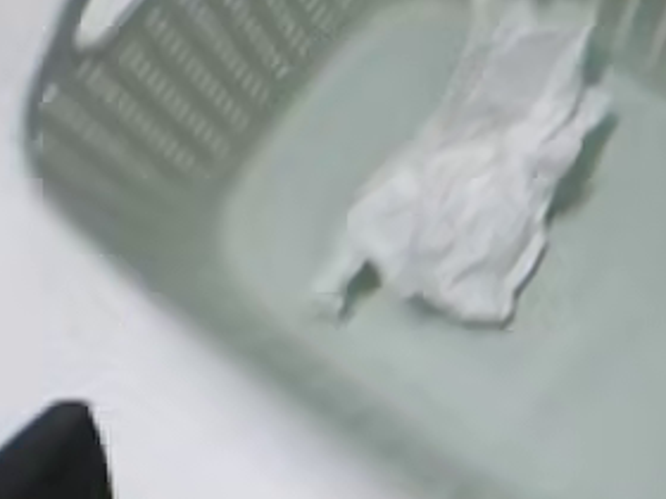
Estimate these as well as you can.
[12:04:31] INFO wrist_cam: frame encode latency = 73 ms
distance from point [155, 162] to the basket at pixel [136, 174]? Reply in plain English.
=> Looks like 0.008 m.
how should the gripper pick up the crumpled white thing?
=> pinch a raised fold gently
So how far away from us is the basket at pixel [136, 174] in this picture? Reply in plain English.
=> I'd estimate 0.289 m.
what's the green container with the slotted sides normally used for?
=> it's normally used for holding or carrying things like laundry or household items.
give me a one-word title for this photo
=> crumpled
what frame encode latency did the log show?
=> the log showed a frame encode latency of 73 ms.
